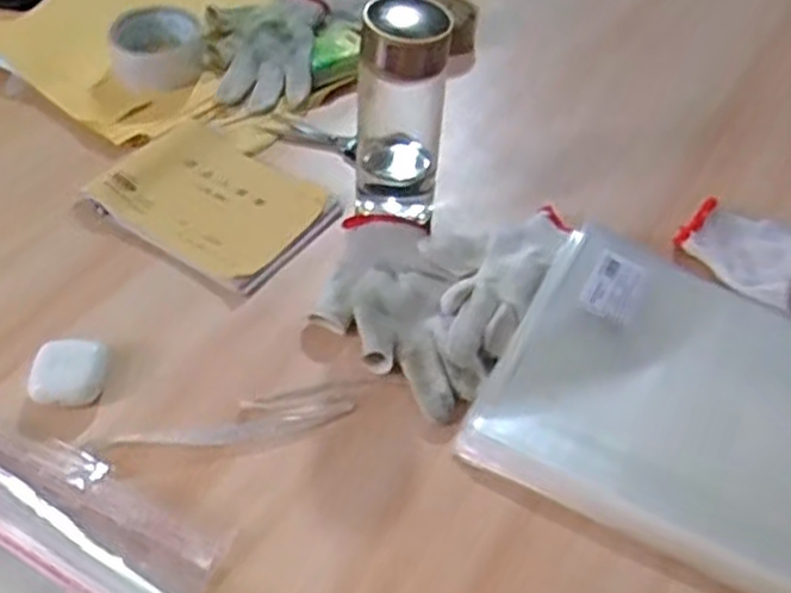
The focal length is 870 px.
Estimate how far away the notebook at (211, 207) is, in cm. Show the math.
Endpoints: (84, 187), (340, 210)
Physical span ≈ 21.9 cm
Apparent span = √((340 - 84)² + (210 - 187)²) = 257 px
Distance = focal length × physical span / apparent span = 870 × 21.9 / 257 = 74.1 cm
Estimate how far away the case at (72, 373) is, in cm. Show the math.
Endpoints: (29, 373), (107, 373)
Physical span ≈ 5.4 cm
Apparent span = 107 - 29 = 78 px
Distance = focal length × physical span / apparent span = 870 × 5.4 / 78 = 60.2 cm
